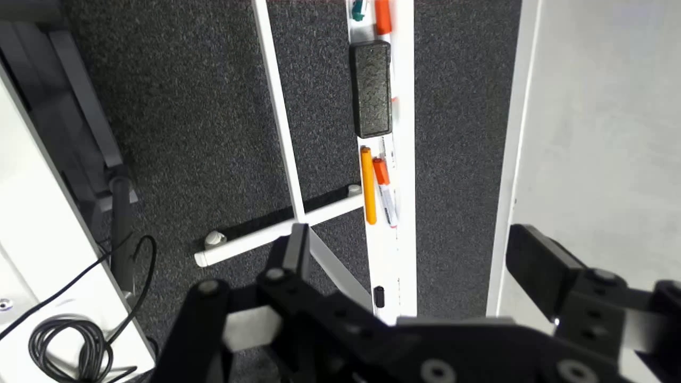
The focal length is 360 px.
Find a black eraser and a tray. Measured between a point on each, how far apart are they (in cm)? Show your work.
Black eraser: at (374, 88), depth ≈ 48.9 cm
Tray: at (384, 250), depth ≈ 67.4 cm
Gap across the image ≈ 25.2 cm
Depth gap = 67.4 - 48.9 = 18.5 cm
Distance = sqrt(gap across the image^2 + depth gap^2) = sqrt(25.2^2 + 18.5^2) = 31.3 cm
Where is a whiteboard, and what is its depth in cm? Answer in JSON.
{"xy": [596, 133], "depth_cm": 30.7}
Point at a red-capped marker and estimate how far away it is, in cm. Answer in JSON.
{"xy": [385, 193], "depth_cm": 60.7}
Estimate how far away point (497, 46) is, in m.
1.661
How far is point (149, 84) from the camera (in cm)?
108.4
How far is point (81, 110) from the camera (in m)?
0.963
